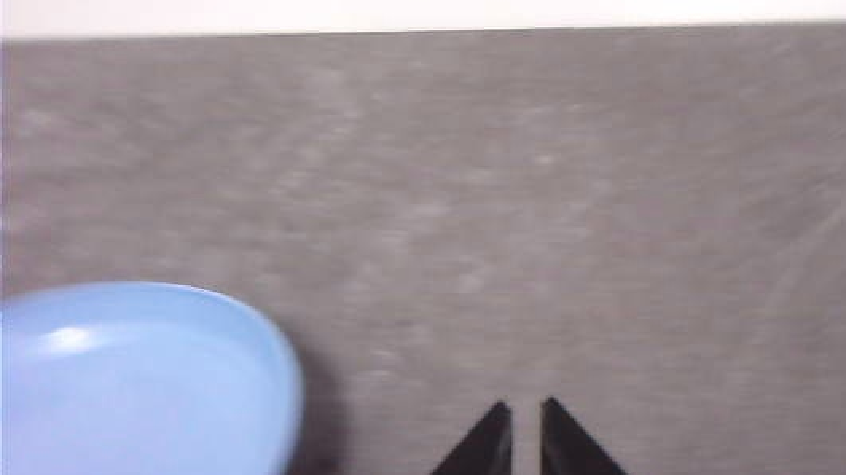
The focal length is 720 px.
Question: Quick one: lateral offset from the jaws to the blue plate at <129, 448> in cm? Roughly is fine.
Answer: Left 15 cm.

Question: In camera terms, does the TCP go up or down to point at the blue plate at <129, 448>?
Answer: Down.

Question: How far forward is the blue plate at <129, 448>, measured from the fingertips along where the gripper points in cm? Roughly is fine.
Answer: Roughly 12 cm.

